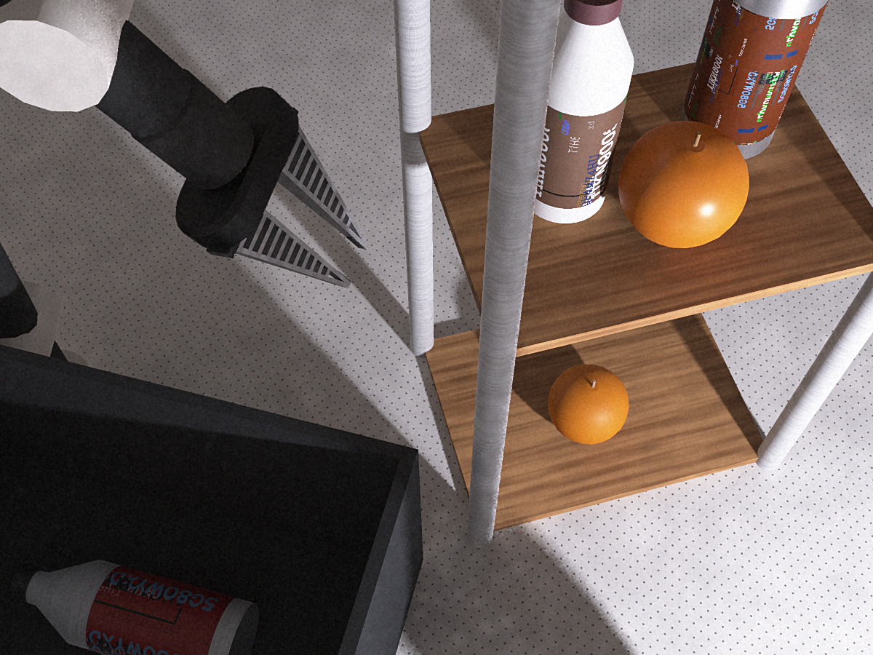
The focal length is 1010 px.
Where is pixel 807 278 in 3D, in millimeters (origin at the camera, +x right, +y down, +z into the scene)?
(228, -30, 621)

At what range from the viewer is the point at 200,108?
1.815 ft

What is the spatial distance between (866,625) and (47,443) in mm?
682

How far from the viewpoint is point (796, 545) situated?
0.851m

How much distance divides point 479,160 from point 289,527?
1.174 ft

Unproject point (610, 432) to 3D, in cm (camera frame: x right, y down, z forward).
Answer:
(14.7, 8.9, 85.5)

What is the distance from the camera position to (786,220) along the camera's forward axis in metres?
0.644

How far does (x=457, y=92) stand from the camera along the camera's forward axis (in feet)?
3.692

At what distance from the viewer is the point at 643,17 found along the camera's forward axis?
46.74 inches

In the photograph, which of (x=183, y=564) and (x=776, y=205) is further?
(x=183, y=564)

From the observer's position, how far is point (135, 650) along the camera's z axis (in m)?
0.755

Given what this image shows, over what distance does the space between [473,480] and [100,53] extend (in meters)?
0.403

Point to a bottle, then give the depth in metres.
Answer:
(136, 611), 0.755 metres

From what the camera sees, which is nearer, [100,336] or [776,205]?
[776,205]

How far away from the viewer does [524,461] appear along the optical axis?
2.892 feet

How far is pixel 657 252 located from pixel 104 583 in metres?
0.479

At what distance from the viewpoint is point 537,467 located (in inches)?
34.59

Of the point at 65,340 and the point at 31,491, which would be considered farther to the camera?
the point at 65,340
